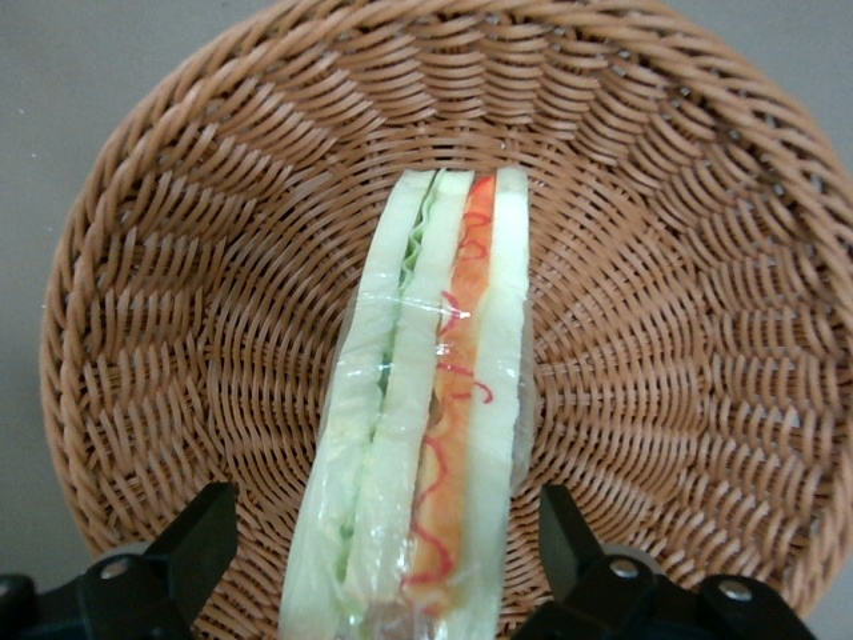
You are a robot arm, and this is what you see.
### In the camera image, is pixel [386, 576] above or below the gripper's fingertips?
In the camera image, pixel [386, 576] is below the gripper's fingertips.

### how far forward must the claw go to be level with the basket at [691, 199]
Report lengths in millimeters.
That'd be 37 millimeters.

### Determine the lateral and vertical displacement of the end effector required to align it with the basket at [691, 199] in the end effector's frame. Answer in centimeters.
It's 10.6 centimeters right and 9.3 centimeters up.

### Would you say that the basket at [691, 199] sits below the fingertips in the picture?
No.

